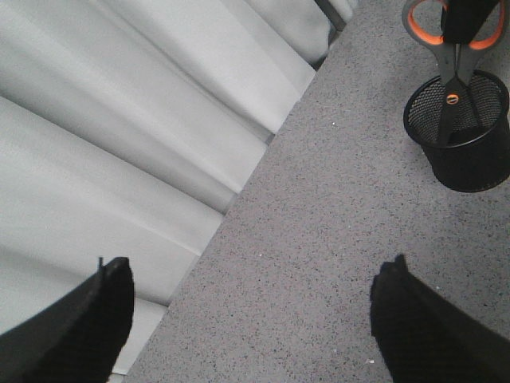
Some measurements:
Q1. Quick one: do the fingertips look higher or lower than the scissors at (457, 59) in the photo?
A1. Lower

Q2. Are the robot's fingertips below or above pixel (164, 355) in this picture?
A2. Above

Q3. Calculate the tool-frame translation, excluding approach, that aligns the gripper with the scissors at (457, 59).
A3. 6.8 inches to the right, 1.8 inches up

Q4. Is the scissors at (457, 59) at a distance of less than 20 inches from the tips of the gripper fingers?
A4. Yes

